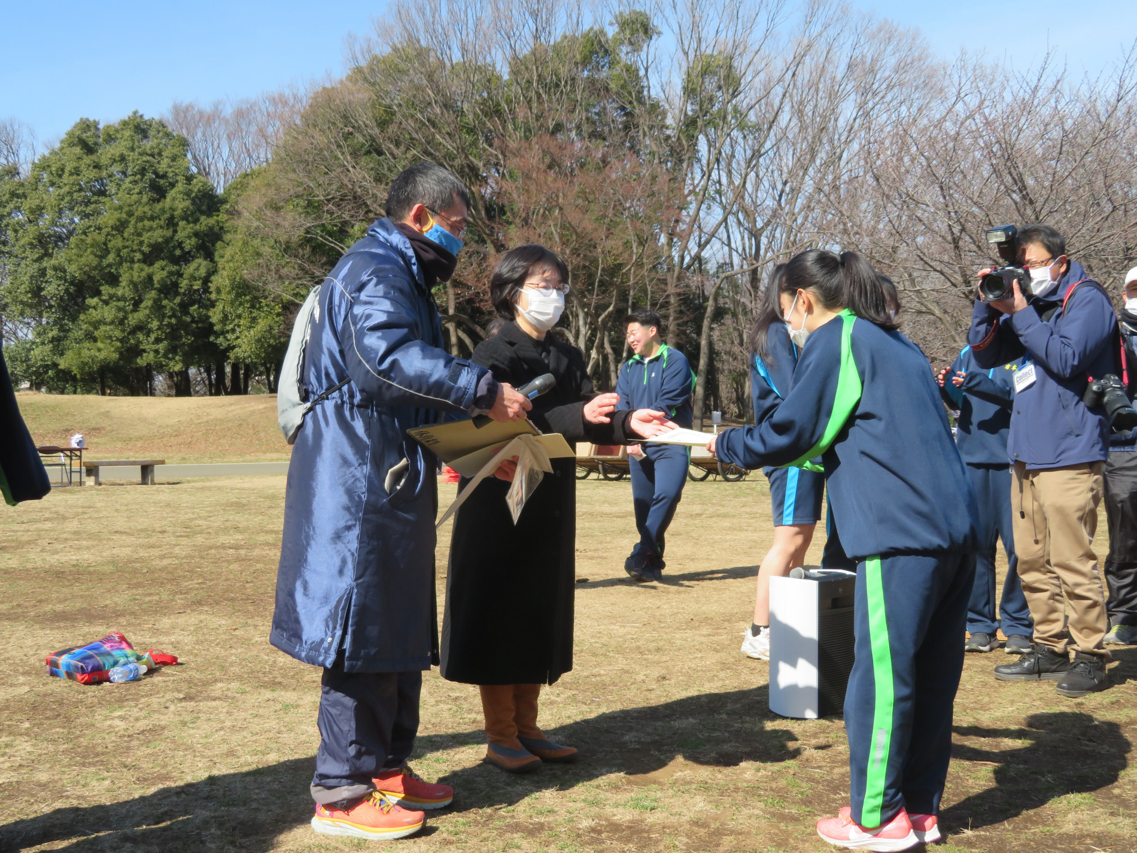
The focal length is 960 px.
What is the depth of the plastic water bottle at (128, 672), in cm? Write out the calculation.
Opposite edges: (108, 676), (147, 668)
Physical span ≈ 19.9 cm
Span in pixels = √((147 − 108)² + (676 − 668)²) = 40 px
Depth = focal length × physical span ÷ span in pixels = 960 × 19.9 ÷ 40 = 477.6 cm
